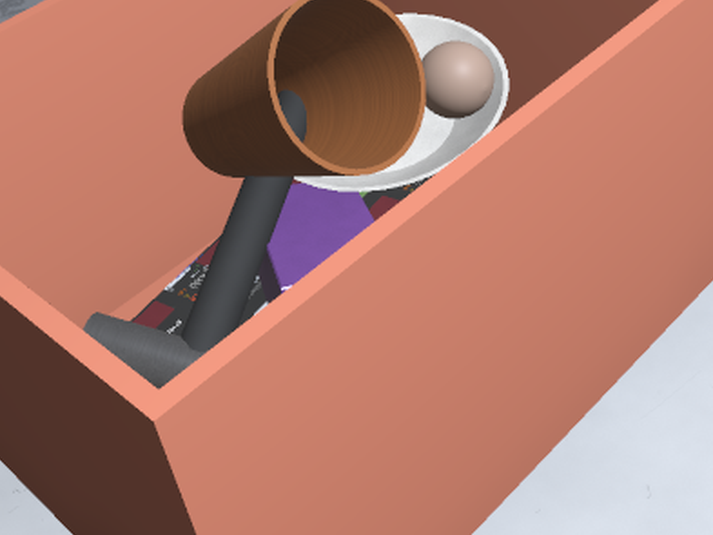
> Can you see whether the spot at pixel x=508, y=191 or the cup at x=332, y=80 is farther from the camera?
the cup at x=332, y=80
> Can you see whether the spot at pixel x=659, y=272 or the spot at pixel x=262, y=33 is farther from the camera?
the spot at pixel x=659, y=272
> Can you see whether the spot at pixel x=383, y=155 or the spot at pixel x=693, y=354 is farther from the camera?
the spot at pixel x=693, y=354
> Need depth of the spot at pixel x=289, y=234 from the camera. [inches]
roughly 20.9 inches
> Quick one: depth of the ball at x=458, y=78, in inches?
roughly 21.6 inches
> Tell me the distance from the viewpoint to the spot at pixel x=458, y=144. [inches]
roughly 22.3 inches
